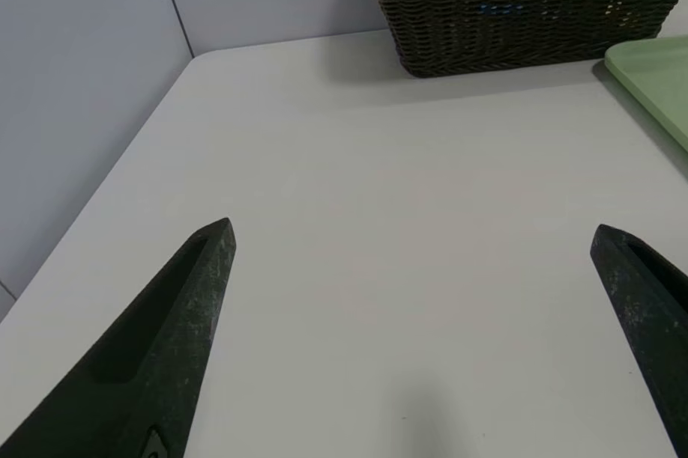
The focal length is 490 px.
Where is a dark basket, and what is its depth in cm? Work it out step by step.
Pixel: (471, 24)
Opposite edges: (390, 27), (659, 27)
Apparent size = 659 - 390 = 269 px
Real size ≈ 24.0 cm
Distance = focal length × real size / apparent size = 490 × 24.0 / 269 = 43.7 cm
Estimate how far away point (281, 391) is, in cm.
21.7
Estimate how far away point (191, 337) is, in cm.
9.4
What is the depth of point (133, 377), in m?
0.07
